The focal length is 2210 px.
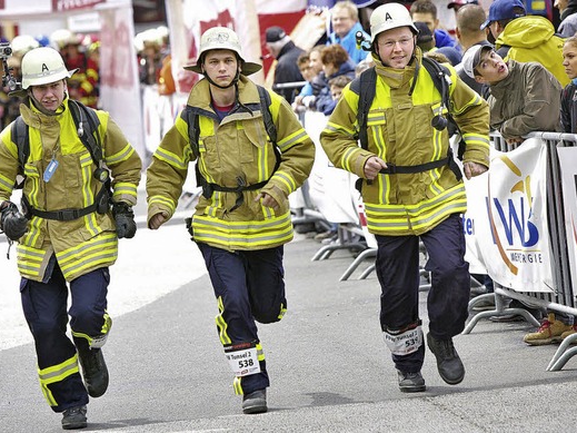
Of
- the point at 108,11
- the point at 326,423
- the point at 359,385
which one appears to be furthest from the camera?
the point at 108,11

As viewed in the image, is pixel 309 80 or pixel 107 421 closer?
pixel 107 421

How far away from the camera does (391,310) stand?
1150 cm

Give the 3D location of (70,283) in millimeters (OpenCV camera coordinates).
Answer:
(-1128, 345, 11423)

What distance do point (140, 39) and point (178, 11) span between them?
54.1 feet

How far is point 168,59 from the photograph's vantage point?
35.7 metres

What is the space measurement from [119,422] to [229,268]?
0.99 m

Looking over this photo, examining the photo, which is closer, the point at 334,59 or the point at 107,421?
the point at 107,421

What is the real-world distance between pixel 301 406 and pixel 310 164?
4.18 feet

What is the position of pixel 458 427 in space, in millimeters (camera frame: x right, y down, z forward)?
(754, 936, 9786)

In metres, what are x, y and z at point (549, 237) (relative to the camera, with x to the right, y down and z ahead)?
(1.52, 0.12, 12.81)

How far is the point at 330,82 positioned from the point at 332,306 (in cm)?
361

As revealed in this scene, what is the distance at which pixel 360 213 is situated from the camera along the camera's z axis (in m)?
18.5

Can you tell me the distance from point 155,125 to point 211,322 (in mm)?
20999

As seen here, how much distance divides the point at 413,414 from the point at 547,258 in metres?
2.81

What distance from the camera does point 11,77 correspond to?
11.4m

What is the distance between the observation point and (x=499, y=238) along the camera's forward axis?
1383 cm

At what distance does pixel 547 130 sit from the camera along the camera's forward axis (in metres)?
13.2

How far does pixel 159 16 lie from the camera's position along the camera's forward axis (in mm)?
63498

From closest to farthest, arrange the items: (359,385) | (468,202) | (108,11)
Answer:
1. (359,385)
2. (468,202)
3. (108,11)

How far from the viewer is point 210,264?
11.4 metres

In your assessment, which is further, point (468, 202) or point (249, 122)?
point (468, 202)

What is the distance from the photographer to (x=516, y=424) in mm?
9732
